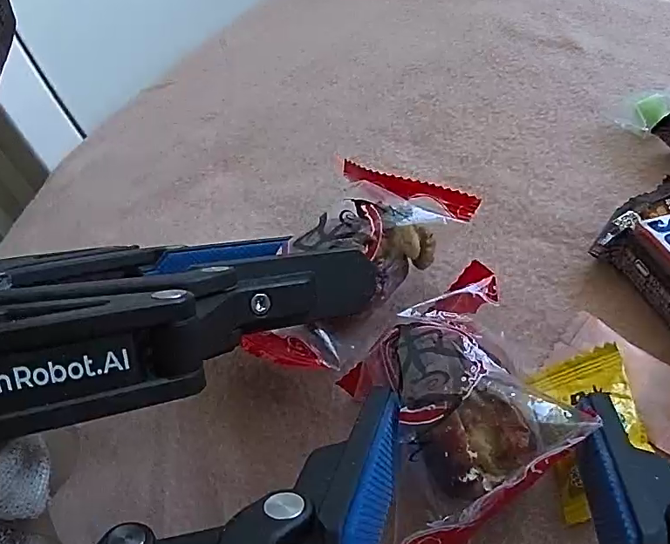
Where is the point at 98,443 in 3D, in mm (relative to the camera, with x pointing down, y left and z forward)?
(65, 98, 192)

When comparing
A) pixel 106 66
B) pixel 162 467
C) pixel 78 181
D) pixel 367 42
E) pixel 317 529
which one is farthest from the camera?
pixel 106 66

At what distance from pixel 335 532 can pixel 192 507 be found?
0.104 meters

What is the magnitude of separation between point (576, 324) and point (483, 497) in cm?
7.0

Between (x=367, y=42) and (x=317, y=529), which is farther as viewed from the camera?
(x=367, y=42)

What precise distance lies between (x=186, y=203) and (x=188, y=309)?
188 mm

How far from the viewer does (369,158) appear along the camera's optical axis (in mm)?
234

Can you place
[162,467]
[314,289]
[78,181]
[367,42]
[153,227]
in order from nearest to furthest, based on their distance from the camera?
1. [314,289]
2. [162,467]
3. [153,227]
4. [367,42]
5. [78,181]

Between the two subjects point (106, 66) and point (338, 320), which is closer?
point (338, 320)

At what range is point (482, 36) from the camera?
0.875 ft

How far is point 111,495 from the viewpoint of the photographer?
175mm

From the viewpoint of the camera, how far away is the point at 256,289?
12.7 centimetres

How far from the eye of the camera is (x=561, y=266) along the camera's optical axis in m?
0.162

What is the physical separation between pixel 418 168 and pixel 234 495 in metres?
0.144

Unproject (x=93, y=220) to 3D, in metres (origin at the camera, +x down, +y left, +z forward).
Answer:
(-0.031, 0.152, 0.309)

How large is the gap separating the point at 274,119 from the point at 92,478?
7.95 inches

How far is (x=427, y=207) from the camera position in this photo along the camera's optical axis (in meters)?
0.164

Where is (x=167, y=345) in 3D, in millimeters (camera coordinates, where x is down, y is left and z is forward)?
(13, 31, 94)

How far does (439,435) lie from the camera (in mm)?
105

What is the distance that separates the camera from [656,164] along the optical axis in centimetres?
17.0

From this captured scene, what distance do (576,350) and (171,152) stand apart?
10.45 inches

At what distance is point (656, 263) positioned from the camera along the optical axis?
131 millimetres
